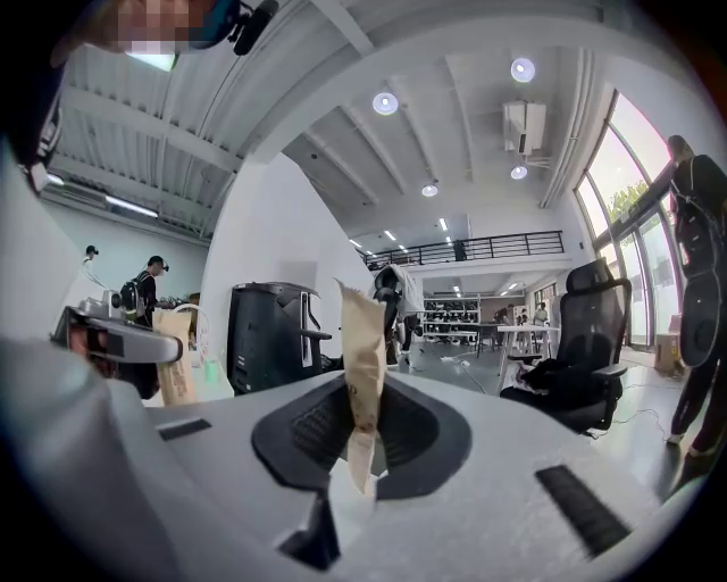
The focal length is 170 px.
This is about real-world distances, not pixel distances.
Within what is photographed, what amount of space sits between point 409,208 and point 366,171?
2.305m

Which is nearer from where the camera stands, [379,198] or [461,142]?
[461,142]

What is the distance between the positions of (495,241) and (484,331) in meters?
2.899

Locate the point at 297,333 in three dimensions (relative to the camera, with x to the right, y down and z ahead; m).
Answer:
(-0.535, 0.365, 1.260)

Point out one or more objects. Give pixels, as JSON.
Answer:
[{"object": "black swivel chair", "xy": [585, 381]}]

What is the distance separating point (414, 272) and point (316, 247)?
12.468 feet

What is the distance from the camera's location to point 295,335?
49.16 inches

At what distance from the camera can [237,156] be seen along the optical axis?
149.3cm

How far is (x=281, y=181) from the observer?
8.446 feet

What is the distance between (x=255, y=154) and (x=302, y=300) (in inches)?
61.67

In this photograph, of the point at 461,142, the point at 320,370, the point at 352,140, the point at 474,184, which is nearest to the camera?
the point at 320,370

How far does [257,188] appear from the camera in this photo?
138.4 centimetres

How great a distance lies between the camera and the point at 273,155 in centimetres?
133.7

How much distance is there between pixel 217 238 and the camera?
3.677 ft

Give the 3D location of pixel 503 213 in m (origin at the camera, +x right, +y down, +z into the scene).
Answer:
(4.639, -2.481, 4.558)

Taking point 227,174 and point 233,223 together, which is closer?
point 233,223

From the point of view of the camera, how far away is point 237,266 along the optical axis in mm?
1274

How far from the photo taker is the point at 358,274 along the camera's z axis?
13.701 ft
